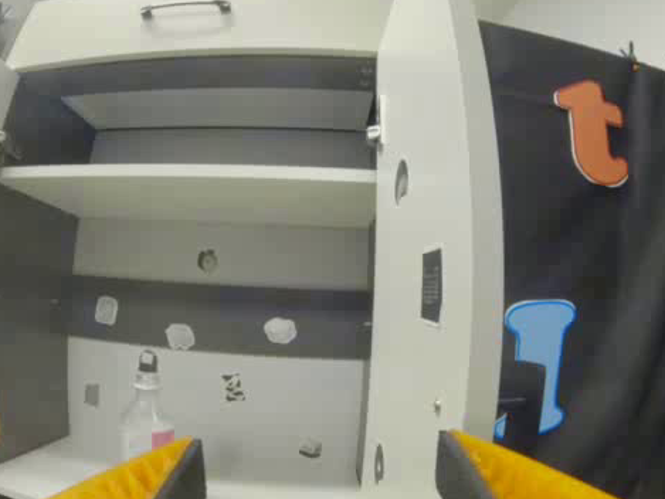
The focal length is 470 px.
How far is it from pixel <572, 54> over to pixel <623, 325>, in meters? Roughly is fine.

Roughly 0.69 meters in a straight line.

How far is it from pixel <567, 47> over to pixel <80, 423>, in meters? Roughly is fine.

Roughly 1.34 meters in a straight line.

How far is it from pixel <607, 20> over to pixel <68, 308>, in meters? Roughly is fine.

Roughly 1.81 meters in a straight line.

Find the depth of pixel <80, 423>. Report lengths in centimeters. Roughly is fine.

Somewhere near 65 centimeters.

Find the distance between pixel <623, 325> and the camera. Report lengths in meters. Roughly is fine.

Close to 0.79 meters.

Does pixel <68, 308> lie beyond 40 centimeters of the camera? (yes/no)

Yes

